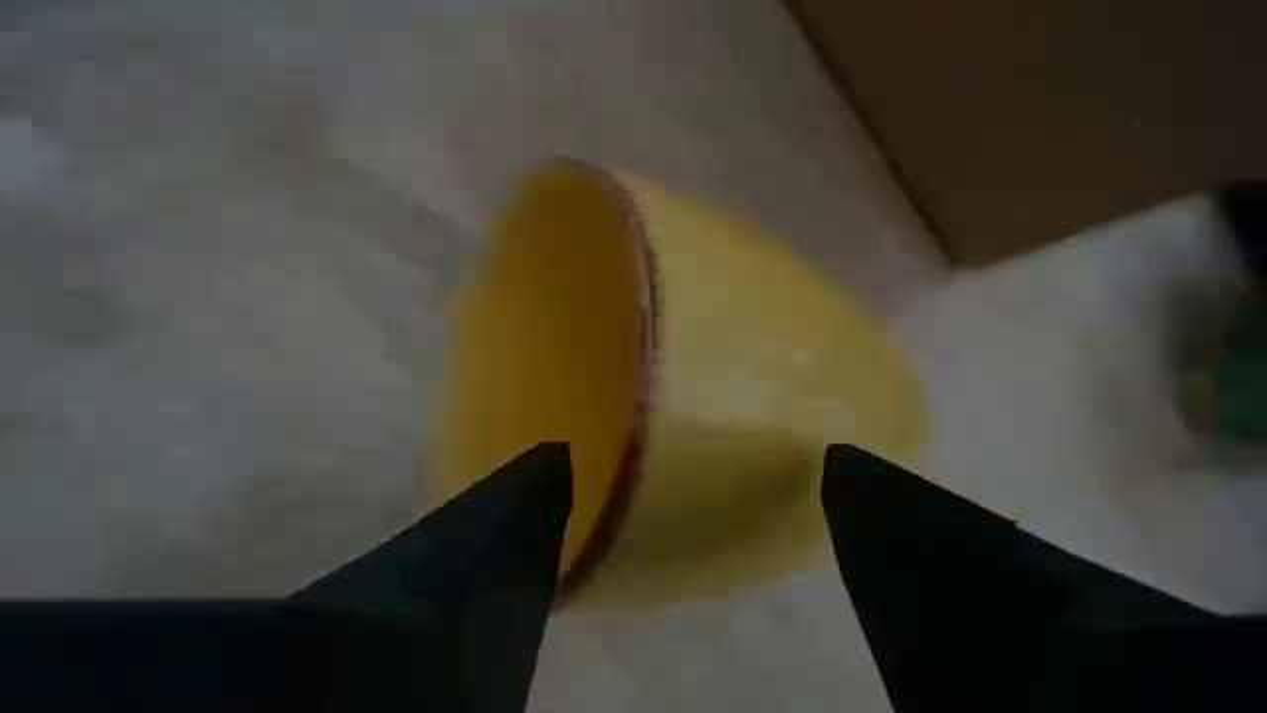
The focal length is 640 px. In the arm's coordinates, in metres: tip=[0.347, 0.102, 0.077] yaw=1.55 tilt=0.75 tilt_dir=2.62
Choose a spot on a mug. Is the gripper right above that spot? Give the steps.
Mug: at (733, 414)
Going straight down, the gripper lands at: (697, 468)
Error right in the image ≈ 0.000 m
Error up in the image ≈ 0.007 m
Image right, in the arm's axes = (cos(yaw), sin(yaw)) = (cos(1.55), sin(1.55)) = (0.021, 1.000)
Image up, in the arm's axes = (-sin(yaw), cos(yaw)) = (-1.000, 0.021)
Move = error right × image right + error up × image up = 0.000 × (0.021, 1.000) + 0.007 × (-1.000, 0.021) = (-0.007, 0.000) m
Goal = tip + move = (0.347, 0.102) + (-0.007, 0.000) = (0.340, 0.102) m
Length of the move = √((-0.007)² + 0.000²) = 0.007 m
Lined up (within 0.02 m)? 0.007 < 0.02, so yes
